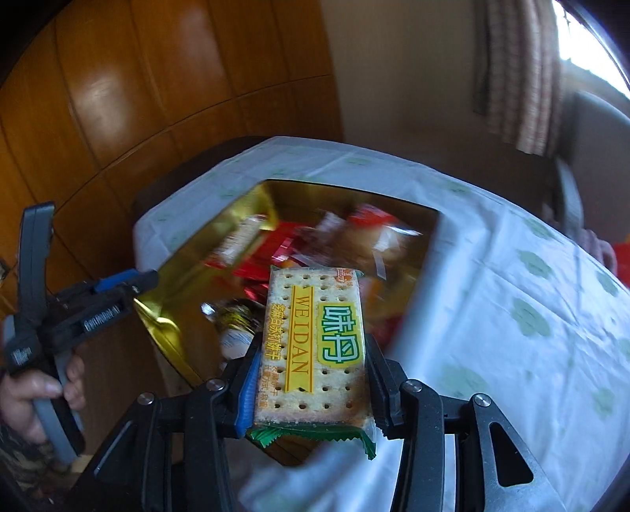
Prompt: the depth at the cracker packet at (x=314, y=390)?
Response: 0.089 meters.

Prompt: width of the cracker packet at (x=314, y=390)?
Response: 0.044 meters.

